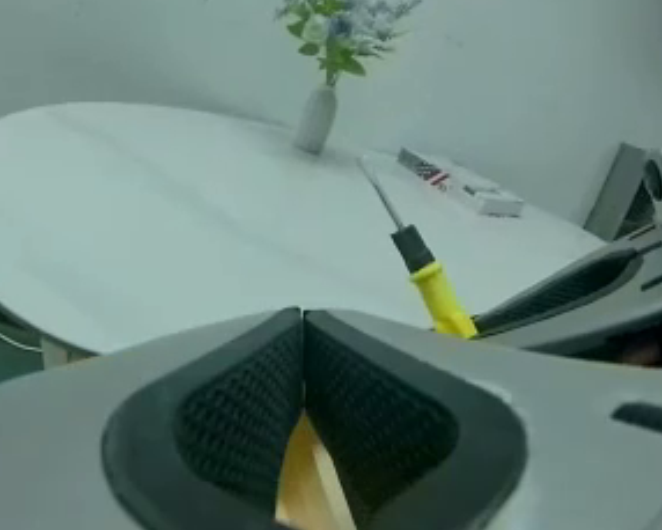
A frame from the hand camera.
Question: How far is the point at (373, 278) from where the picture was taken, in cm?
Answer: That's 32.8 centimeters.

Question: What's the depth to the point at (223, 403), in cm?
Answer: Depth: 8.2 centimeters.

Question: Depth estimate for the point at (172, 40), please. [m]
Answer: About 0.536 meters from the camera.

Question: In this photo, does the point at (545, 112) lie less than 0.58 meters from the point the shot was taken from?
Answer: no

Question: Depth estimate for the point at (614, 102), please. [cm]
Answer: It's about 101.0 centimeters away.

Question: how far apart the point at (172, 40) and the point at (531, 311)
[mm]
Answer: Just about 708 millimeters.

